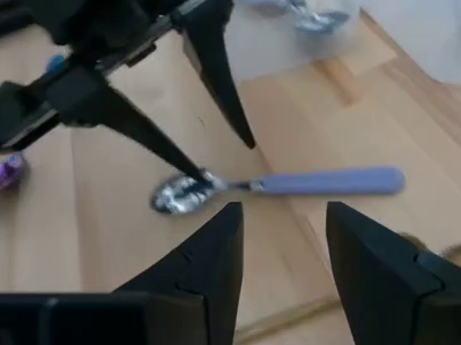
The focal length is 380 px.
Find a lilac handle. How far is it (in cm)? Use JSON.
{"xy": [379, 179], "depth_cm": 23.3}
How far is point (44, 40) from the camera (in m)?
0.446
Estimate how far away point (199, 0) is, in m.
0.191
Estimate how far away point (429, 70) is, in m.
0.286
